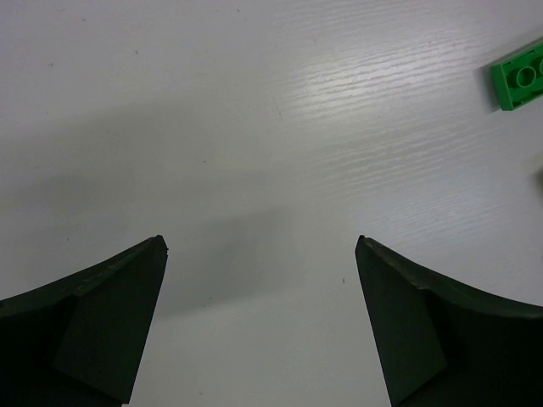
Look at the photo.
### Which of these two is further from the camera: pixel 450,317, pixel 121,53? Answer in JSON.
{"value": "pixel 121,53"}

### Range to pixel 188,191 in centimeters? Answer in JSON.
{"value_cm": 22.2}

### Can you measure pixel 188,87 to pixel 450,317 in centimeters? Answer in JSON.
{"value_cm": 18.9}

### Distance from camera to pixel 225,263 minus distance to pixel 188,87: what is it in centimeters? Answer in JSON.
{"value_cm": 3.2}

